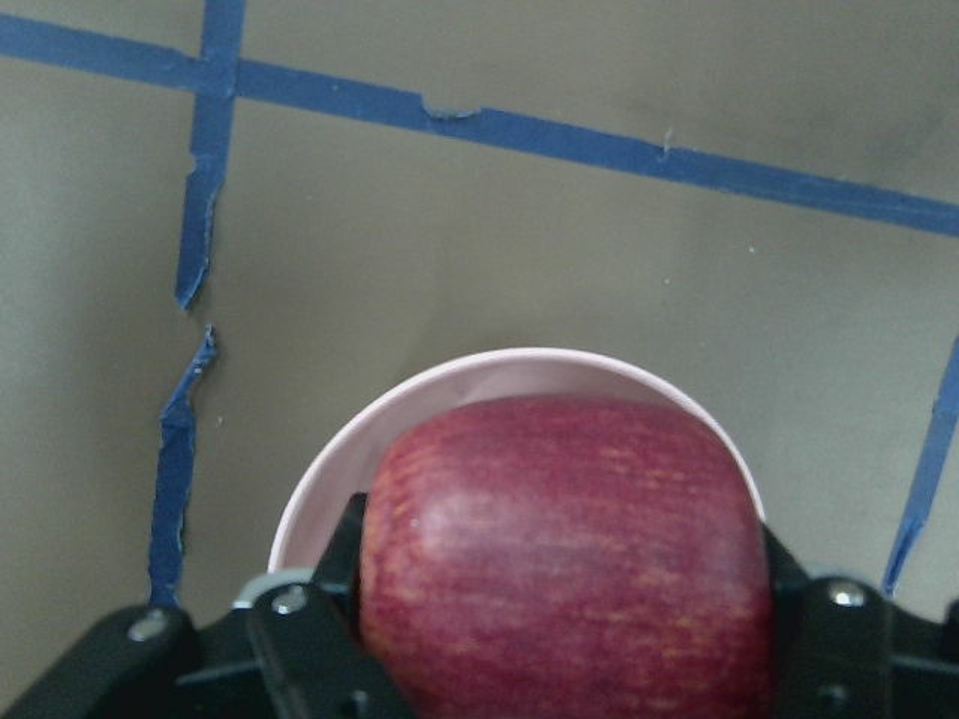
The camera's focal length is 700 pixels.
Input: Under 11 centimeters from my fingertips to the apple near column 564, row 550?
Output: yes
